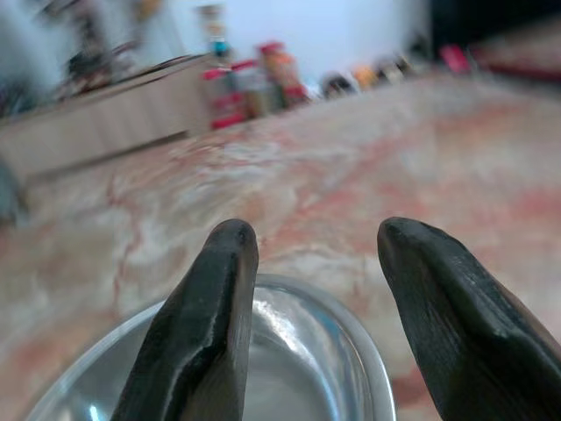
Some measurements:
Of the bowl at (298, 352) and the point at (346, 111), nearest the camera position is the bowl at (298, 352).
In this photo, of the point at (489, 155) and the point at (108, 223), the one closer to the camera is the point at (489, 155).
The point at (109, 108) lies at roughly 100 cm from the camera.
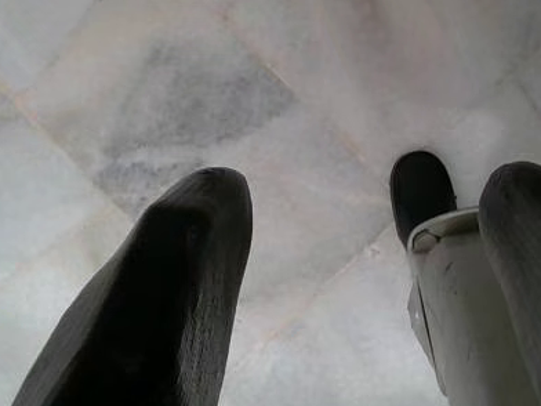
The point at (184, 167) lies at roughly 69 cm from the camera.
